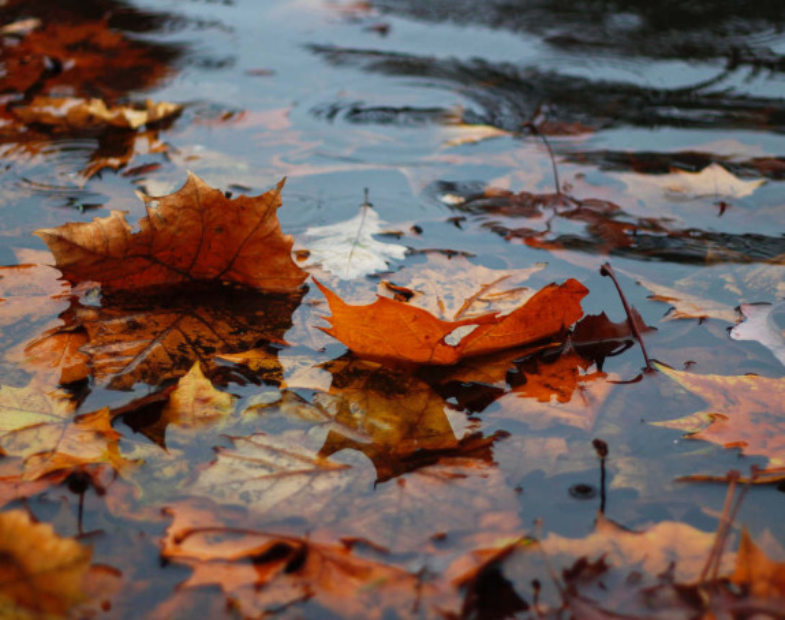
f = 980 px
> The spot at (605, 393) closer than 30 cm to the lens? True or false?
False.
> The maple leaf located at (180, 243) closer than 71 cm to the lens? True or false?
True.
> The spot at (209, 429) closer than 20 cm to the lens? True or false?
False.
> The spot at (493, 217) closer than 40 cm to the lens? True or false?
False.
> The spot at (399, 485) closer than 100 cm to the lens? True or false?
True.
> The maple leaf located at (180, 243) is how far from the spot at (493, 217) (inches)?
8.8 in.
